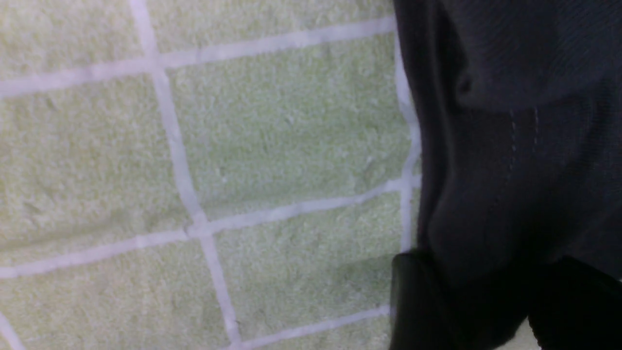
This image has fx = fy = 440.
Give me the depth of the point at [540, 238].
Estimated at 4.4 inches.
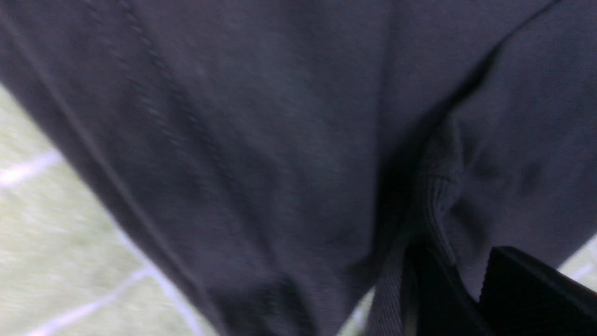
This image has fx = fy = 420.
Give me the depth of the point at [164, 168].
Estimated at 3.9 inches.
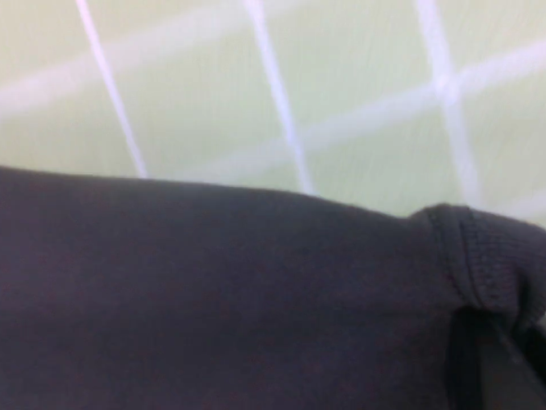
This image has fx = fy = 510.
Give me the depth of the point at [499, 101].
Estimated at 5.7 inches.
